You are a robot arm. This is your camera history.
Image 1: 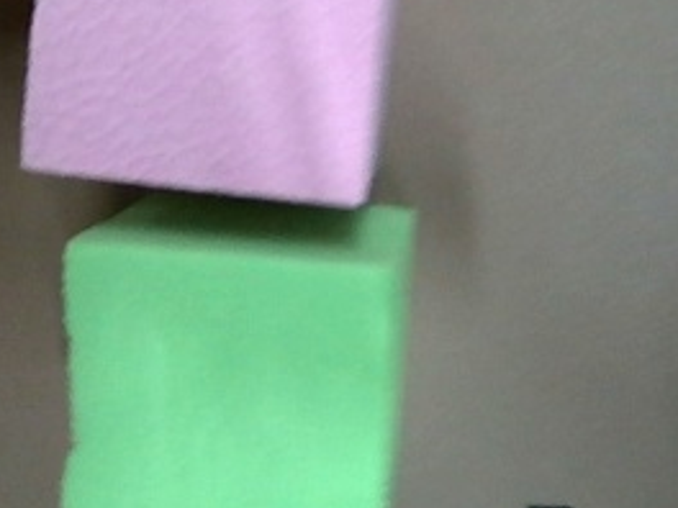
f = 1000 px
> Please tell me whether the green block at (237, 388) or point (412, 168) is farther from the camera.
Point (412, 168).
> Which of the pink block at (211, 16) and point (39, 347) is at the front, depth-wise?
The pink block at (211, 16).
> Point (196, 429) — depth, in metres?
Approx. 0.172 meters.
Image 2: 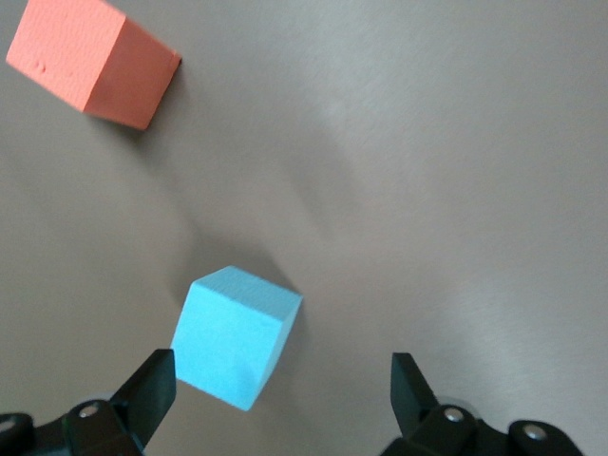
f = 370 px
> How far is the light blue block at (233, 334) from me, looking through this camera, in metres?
Approx. 0.214 meters.
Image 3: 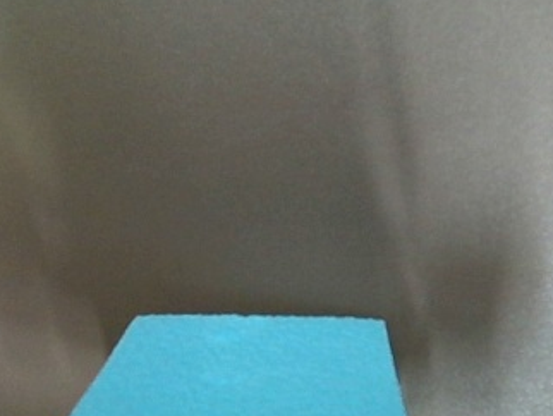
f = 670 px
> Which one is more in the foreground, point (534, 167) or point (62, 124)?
Point (534, 167).
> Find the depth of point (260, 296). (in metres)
Approx. 0.162 meters.
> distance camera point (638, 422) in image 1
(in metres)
Approx. 0.232 meters.
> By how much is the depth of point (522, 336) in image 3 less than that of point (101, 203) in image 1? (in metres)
0.080 meters.
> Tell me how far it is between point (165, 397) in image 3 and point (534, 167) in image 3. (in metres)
Approx. 0.090 meters.
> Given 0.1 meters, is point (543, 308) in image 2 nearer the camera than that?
No.
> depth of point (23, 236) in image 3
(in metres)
Approx. 0.172 meters.
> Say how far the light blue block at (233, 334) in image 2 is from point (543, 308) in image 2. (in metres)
Approx. 0.200 meters.
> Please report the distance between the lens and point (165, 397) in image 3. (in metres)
Approx. 0.119 meters.
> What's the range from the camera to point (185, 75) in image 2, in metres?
Approx. 0.261 meters.
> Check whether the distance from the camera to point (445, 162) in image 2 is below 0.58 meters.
Yes.
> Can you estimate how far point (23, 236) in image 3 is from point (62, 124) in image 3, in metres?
Approx. 0.032 meters.
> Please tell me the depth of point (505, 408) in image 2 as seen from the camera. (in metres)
Approx. 0.251 meters.
